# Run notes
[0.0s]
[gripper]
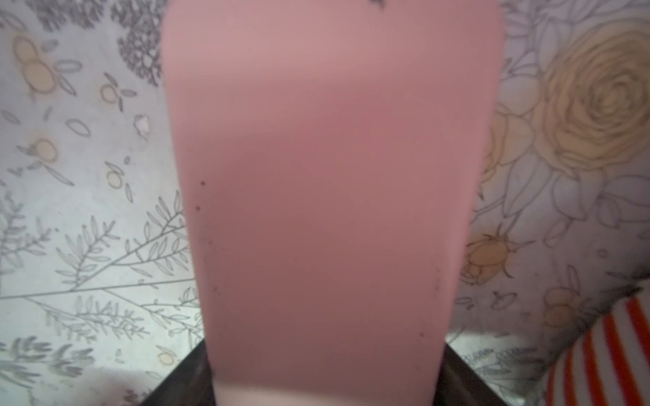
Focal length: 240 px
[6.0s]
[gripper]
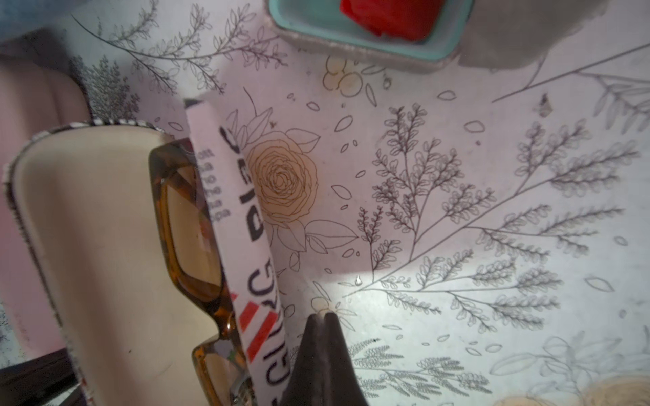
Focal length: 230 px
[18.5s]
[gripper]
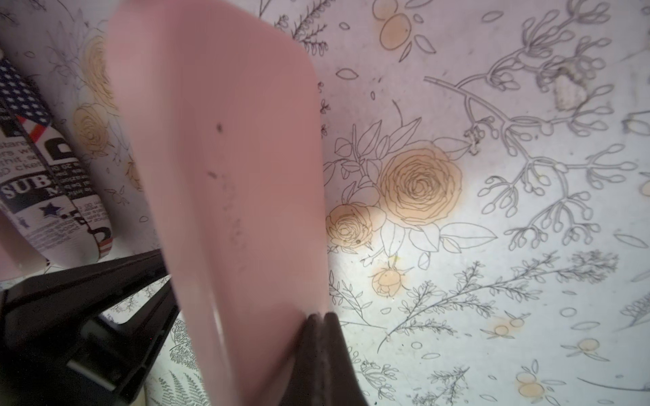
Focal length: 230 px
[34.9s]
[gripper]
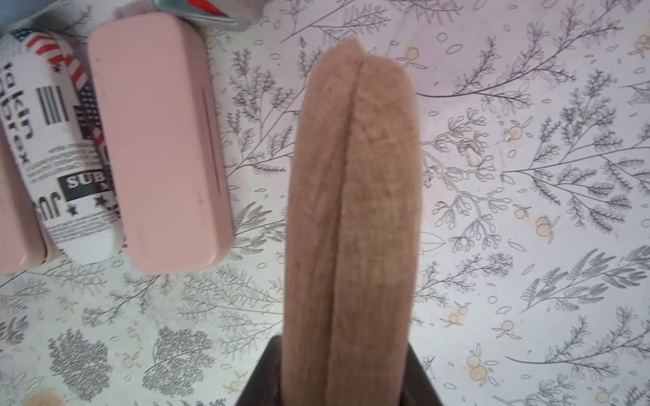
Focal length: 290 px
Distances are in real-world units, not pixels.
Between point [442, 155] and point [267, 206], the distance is 13.8 cm.
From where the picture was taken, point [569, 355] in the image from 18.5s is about 12.8 cm away.
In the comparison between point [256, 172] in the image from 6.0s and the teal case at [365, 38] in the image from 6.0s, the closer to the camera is the teal case at [365, 38] in the image from 6.0s.
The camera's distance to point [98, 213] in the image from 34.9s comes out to 20.2 cm.
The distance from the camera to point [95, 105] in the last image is 20.6 cm.
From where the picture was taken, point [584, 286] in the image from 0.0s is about 9.5 cm away.
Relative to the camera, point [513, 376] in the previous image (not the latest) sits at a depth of 13.9 cm.
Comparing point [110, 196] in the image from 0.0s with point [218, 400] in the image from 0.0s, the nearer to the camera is point [218, 400] in the image from 0.0s.
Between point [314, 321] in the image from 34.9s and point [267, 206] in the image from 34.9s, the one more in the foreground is point [314, 321] in the image from 34.9s.
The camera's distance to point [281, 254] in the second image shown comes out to 11.9 cm.
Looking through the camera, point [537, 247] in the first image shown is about 8.7 cm away.
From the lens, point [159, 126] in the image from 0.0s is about 8.3 cm away.
